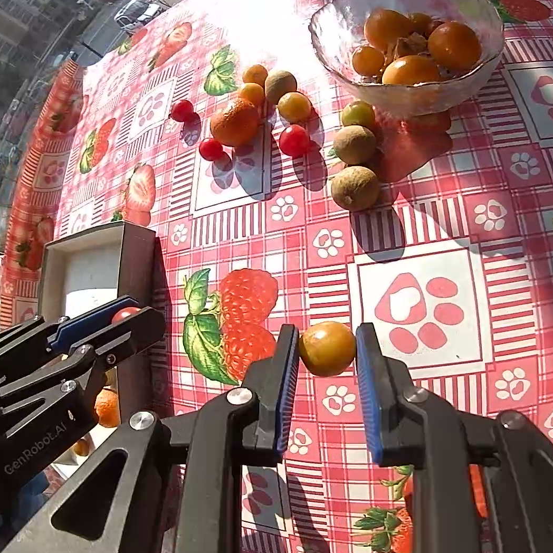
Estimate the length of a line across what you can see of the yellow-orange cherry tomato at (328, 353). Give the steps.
Physical span ≈ 2.0 cm
Endpoints: (321, 322), (334, 376)
Apparent span = √((334 - 321)² + (376 - 322)²) = 56 px
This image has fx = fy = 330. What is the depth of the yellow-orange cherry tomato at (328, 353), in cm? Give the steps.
Distance = focal length · physical span / apparent span = 330 · 2.0 / 56 = 11.8 cm
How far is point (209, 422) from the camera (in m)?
0.065
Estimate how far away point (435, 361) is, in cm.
15.9
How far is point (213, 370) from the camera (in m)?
0.205
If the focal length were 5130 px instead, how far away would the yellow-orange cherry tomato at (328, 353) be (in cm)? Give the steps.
Distance = focal length · physical span / apparent span = 5130 · 2.0 / 56 = 183.2 cm
